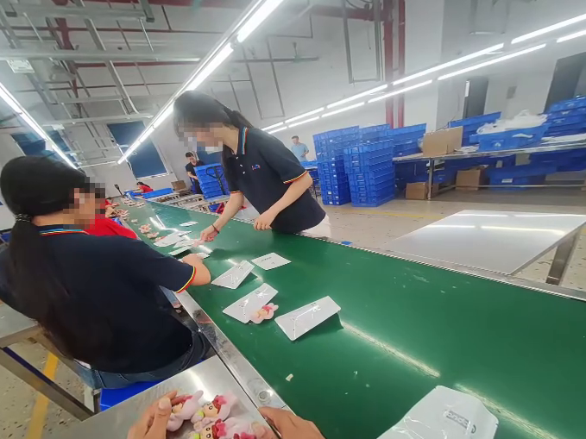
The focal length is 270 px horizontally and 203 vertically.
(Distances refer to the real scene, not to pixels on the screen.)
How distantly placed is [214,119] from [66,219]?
0.729 m

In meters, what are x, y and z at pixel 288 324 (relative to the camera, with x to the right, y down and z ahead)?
(-0.009, 0.313, 0.564)

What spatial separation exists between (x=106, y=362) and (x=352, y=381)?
2.182 feet

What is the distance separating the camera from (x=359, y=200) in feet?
13.640

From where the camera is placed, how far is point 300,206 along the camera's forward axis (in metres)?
1.245

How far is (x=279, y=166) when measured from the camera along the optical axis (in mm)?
1127

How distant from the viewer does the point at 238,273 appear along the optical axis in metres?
0.867

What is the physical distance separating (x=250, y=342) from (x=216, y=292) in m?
0.309

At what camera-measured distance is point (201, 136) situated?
113.4 cm

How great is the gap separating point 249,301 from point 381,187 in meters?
3.751

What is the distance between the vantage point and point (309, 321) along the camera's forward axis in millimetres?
556

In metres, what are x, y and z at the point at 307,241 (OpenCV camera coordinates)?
(0.063, 0.143, 1.281)

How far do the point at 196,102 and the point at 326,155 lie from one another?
310.4 centimetres

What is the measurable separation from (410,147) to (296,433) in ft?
14.838

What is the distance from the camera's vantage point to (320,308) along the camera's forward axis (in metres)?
0.579

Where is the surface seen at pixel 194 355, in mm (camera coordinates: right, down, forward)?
(-312, 570, 746)

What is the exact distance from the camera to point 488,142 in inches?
126.76

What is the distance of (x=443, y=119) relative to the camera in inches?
229.78
